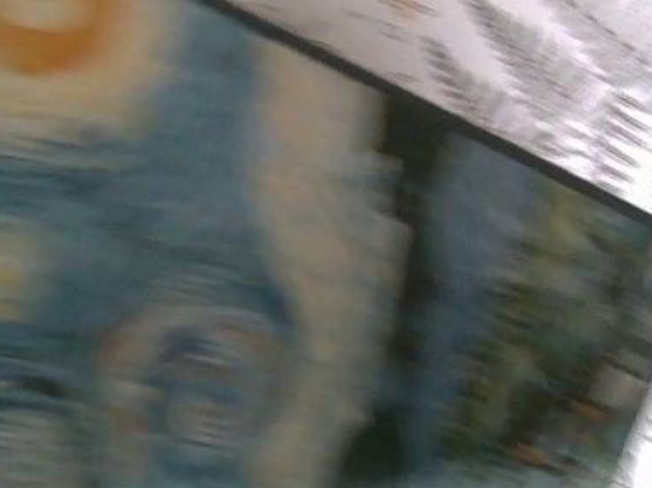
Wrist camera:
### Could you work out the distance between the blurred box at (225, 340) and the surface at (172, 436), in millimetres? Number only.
16

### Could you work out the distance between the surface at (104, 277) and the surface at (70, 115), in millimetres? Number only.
23

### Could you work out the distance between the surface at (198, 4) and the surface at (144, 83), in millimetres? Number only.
14

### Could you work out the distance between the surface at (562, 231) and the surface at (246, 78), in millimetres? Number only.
54

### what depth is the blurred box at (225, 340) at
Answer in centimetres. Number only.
10.1

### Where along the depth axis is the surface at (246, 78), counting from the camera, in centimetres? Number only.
10.3

